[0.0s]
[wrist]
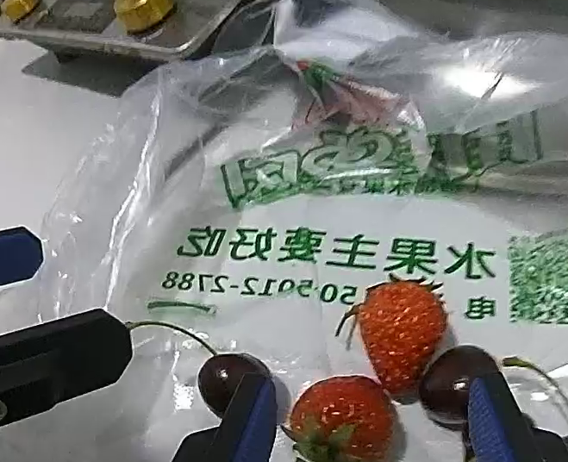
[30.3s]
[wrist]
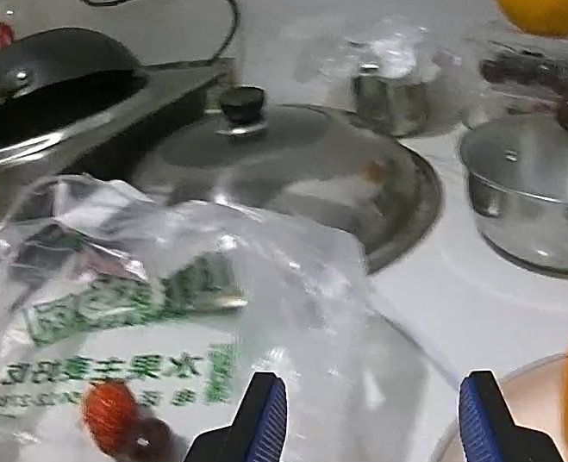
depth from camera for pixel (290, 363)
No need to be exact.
8 in
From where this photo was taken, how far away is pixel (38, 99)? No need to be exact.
23 in
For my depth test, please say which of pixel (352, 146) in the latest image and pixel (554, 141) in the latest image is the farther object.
pixel (352, 146) in the latest image
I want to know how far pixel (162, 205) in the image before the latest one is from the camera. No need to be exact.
11 in
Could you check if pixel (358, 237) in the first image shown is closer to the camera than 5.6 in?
no
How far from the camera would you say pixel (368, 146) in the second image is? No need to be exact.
17 in
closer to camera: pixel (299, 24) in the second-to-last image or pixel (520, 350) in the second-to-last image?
pixel (520, 350) in the second-to-last image
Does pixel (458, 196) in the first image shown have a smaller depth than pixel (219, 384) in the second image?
yes
